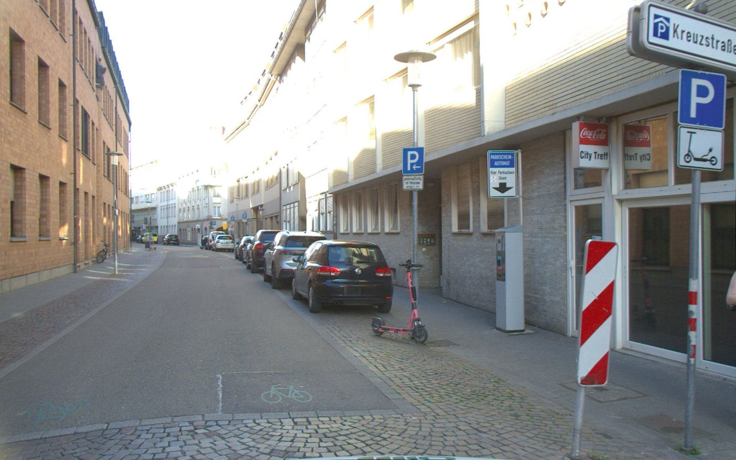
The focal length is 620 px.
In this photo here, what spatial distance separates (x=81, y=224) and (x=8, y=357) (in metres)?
20.8

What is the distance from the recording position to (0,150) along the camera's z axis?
16740 mm

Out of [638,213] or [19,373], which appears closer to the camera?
[19,373]

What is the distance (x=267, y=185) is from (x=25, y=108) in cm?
3204

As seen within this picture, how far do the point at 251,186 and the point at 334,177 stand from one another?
36922 mm

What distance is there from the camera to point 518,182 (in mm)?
10312

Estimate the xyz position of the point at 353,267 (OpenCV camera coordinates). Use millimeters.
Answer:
(-410, 789, 12502)

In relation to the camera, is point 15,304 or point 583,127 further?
point 15,304

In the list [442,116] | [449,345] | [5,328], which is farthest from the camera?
[442,116]

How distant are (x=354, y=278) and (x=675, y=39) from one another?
869 cm

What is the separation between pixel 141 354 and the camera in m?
8.25

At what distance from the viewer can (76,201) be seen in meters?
26.1

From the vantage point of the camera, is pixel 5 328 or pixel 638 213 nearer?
pixel 638 213

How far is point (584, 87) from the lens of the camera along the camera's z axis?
8.91 meters

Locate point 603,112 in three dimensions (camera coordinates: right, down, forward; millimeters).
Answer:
(3040, -1442, 8213)

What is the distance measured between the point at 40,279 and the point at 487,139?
16.3 m

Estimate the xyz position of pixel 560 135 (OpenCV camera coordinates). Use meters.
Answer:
(2.94, -1.36, 9.78)

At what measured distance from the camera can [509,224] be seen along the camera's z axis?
1159 cm

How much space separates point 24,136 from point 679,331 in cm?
1860

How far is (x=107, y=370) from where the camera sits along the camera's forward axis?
23.8 feet

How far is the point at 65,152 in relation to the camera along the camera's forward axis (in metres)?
24.3

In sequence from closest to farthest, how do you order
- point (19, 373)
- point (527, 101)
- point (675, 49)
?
point (675, 49)
point (19, 373)
point (527, 101)

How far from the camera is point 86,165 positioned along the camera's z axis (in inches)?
1028
